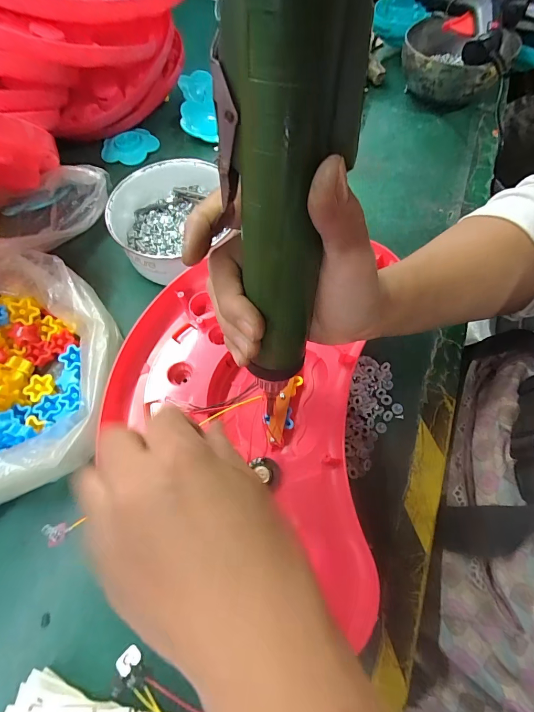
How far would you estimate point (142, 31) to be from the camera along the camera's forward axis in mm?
408

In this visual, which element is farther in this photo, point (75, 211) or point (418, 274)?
point (75, 211)

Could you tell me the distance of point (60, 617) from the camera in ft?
0.840

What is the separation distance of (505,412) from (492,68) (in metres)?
0.459

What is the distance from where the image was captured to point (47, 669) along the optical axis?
23.7 centimetres

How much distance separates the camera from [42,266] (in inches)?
13.83

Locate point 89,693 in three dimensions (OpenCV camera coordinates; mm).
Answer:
(-117, 224, 227)

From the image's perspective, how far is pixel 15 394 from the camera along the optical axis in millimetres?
313

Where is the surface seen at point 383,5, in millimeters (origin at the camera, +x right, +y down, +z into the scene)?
(185, -559, 547)

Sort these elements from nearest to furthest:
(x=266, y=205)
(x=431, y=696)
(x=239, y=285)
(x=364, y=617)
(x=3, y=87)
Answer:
(x=266, y=205) < (x=239, y=285) < (x=364, y=617) < (x=431, y=696) < (x=3, y=87)

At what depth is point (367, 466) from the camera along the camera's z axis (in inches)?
11.53

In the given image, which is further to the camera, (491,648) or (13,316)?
(13,316)

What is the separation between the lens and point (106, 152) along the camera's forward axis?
1.542ft

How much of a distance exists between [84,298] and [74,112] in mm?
284

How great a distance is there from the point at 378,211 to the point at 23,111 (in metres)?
0.420

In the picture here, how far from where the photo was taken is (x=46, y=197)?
40.1 cm

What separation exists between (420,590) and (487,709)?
113 mm

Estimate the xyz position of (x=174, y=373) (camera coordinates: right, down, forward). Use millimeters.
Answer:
(-83, 16, 309)

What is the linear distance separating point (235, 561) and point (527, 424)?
0.233 m

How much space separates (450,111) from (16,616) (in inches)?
30.50

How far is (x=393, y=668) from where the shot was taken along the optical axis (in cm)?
23.5

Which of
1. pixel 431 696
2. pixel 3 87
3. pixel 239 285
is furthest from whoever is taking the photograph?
pixel 3 87

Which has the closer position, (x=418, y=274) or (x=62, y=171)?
(x=418, y=274)
